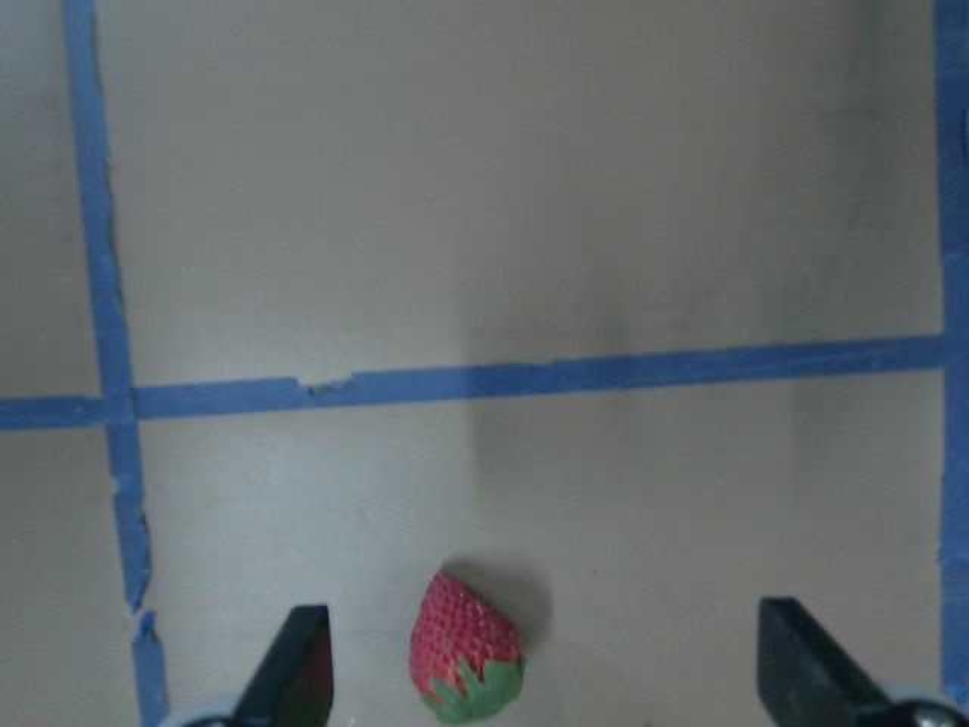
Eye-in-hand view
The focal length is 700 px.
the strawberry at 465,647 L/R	Left
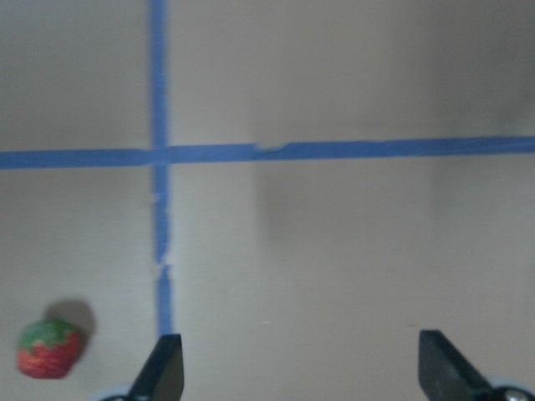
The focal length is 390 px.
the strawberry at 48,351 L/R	Left
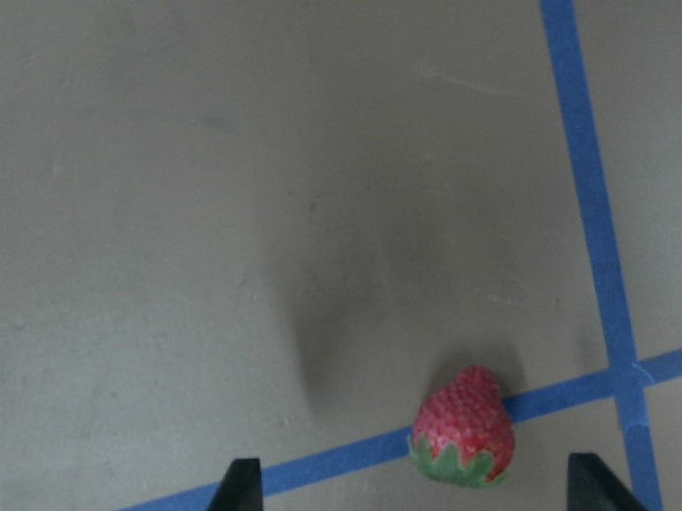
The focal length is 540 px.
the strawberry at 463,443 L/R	Right
